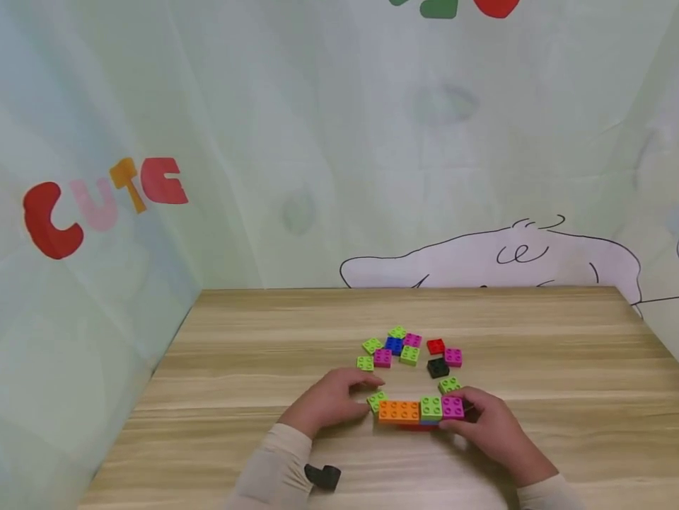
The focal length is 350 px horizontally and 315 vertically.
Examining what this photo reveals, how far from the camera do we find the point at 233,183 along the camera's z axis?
0.666 m

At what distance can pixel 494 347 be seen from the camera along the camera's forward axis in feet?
2.121

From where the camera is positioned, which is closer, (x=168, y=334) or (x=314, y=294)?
(x=168, y=334)

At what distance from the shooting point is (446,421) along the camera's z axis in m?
0.503

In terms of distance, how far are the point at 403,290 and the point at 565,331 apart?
0.356 m

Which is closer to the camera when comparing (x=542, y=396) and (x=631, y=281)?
(x=542, y=396)

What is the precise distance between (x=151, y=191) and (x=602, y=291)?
0.975 meters

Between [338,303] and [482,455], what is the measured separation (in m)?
0.417

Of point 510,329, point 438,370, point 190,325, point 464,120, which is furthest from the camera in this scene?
point 190,325

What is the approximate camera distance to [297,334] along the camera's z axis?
2.337 ft

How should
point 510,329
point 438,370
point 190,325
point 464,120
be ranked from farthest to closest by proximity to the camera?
point 190,325 > point 510,329 > point 438,370 > point 464,120

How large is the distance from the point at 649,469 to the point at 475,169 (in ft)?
1.911

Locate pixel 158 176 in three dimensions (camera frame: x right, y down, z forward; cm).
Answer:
(-30.7, -15.0, 64.3)

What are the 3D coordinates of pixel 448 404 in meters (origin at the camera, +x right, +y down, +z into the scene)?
(0.166, 0.254, 0.510)

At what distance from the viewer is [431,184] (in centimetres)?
63.3

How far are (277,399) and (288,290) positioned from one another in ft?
0.925

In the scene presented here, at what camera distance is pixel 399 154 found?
0.608m

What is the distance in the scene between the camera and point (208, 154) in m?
0.637

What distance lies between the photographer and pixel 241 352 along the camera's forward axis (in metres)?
0.687

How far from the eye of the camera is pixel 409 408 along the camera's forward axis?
20.73 inches

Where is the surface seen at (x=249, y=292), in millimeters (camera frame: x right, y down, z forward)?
(-199, 95, 817)

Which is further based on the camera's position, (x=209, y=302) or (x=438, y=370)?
(x=209, y=302)

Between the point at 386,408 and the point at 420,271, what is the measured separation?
0.350 meters
